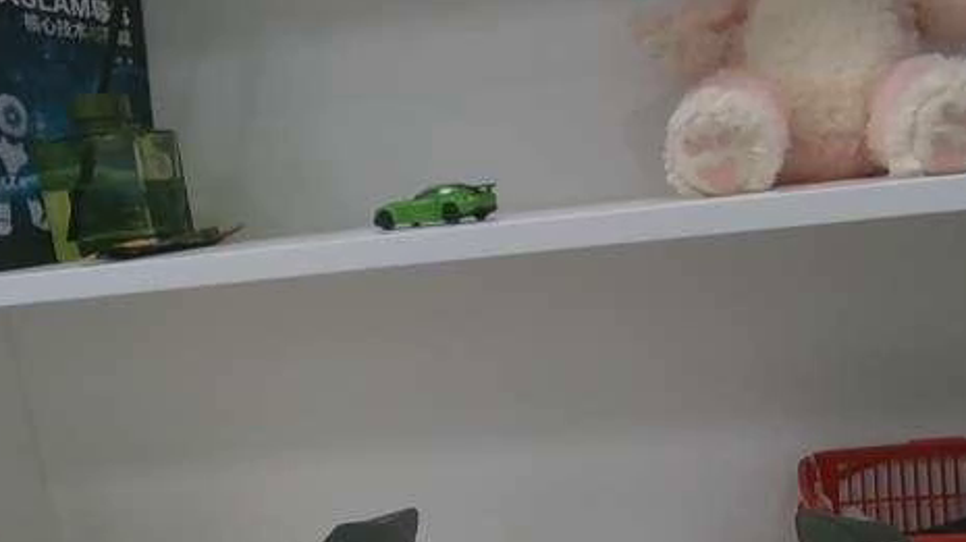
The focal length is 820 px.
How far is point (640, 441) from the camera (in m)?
0.719
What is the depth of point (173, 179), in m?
0.605
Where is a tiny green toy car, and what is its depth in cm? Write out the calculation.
Position in the image: (451, 202)
Endpoints: (377, 212), (497, 199)
Apparent span = sqrt((497 - 377)^2 + (212 - 199)^2) = 121 px
Real span: about 7.8 cm
Depth = focal length * real span / apparent span = 820 * 7.8 / 121 = 52.9 cm
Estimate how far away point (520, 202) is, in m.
0.689
